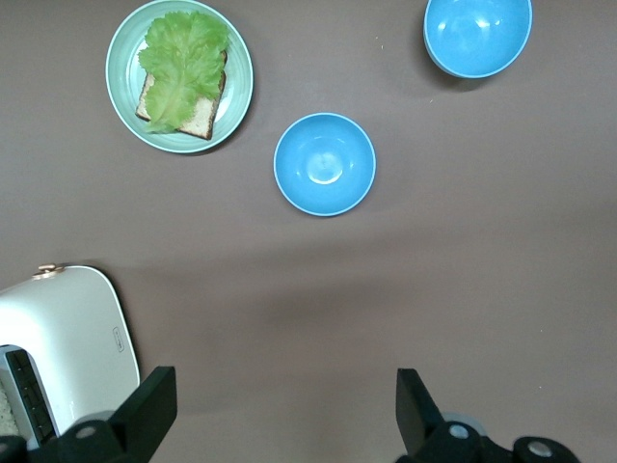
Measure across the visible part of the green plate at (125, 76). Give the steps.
True size: about 20.0 cm
Opposite edges: (106, 76), (253, 76)
Apparent size = 253 - 106 = 147 px
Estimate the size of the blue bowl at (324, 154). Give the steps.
True size: about 13.6 cm
Opposite edges: (324, 113), (324, 215)
Apparent size = 215 - 113 = 102 px
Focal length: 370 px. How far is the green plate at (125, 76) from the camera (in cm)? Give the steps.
Depth = focal length * true size / apparent size = 370 * 20.0 / 147 = 50.3 cm
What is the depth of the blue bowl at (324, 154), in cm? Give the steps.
Depth = focal length * true size / apparent size = 370 * 13.6 / 102 = 49.3 cm
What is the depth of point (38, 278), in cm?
51.4
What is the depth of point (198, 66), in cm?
49.1
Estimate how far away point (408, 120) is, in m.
0.53
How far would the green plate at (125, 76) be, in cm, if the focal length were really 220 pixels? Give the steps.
Depth = focal length * true size / apparent size = 220 * 20.0 / 147 = 29.9 cm
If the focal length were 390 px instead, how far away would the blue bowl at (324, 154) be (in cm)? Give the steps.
Depth = focal length * true size / apparent size = 390 * 13.6 / 102 = 52.0 cm
